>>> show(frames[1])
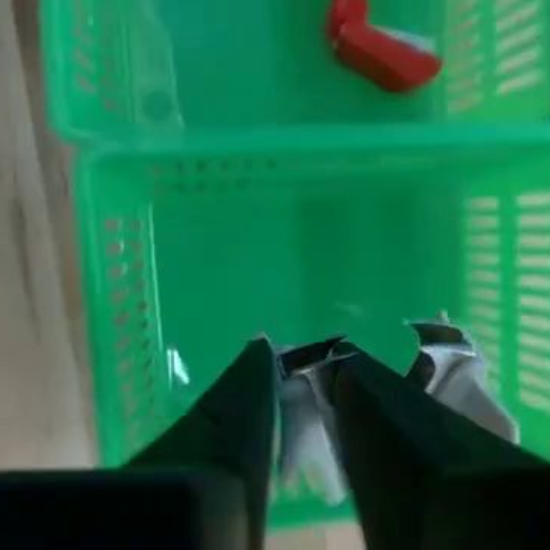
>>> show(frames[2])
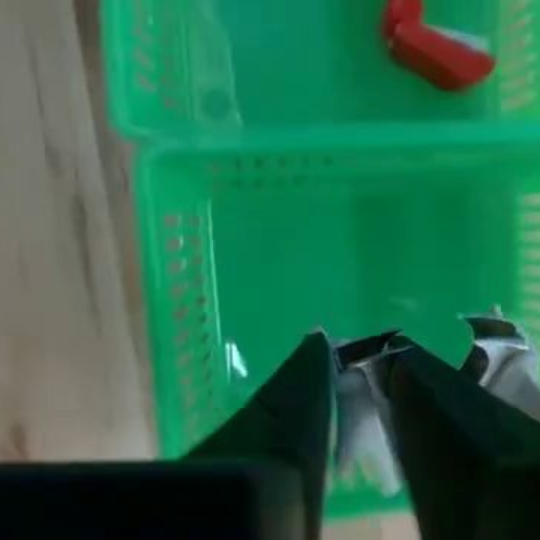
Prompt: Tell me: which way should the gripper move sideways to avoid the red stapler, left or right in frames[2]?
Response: left

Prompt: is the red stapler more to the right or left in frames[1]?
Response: right

